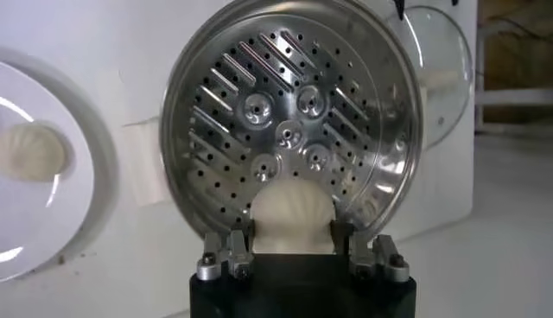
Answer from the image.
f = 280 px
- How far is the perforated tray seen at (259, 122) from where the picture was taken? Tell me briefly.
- Looking through the camera, the perforated tray seen at (259, 122) is about 0.348 m away.
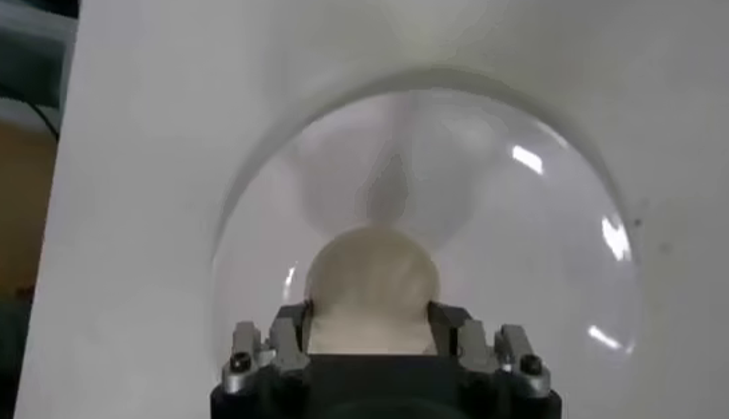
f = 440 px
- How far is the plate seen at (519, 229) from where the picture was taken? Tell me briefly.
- Looking through the camera, the plate seen at (519, 229) is about 0.339 m away.
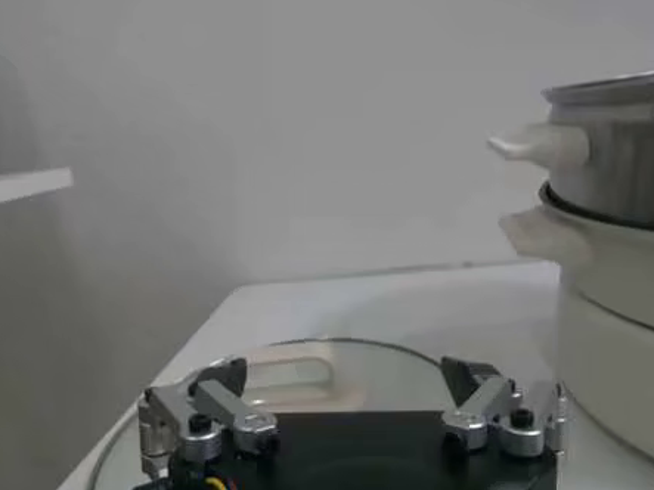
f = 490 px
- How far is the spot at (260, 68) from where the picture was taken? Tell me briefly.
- Looking through the camera, the spot at (260, 68) is about 0.617 m away.
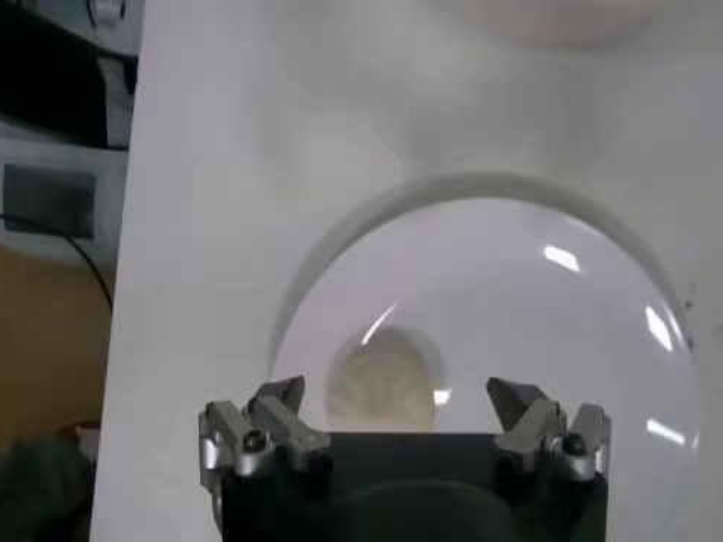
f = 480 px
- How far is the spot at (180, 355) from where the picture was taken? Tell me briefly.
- Looking through the camera, the spot at (180, 355) is about 0.371 m away.
